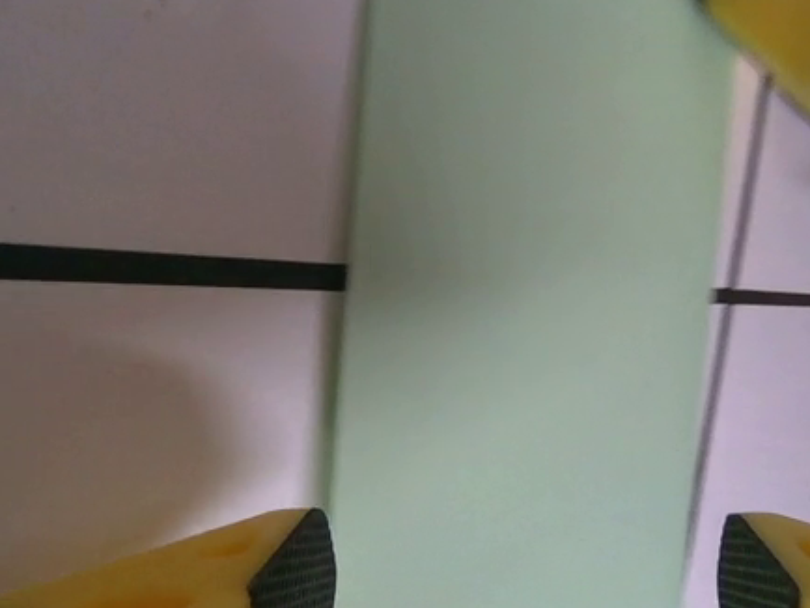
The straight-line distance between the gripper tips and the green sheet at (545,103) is 2.9 inches.
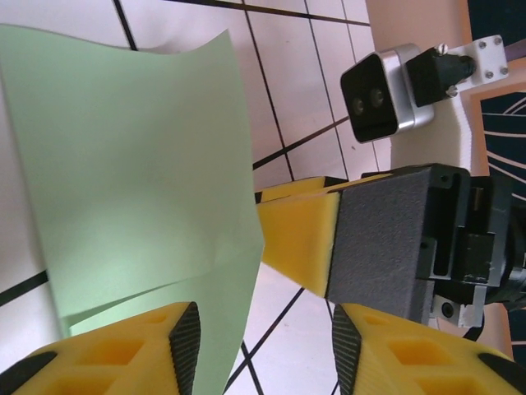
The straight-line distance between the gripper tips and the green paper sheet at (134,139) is 3.8 inches.
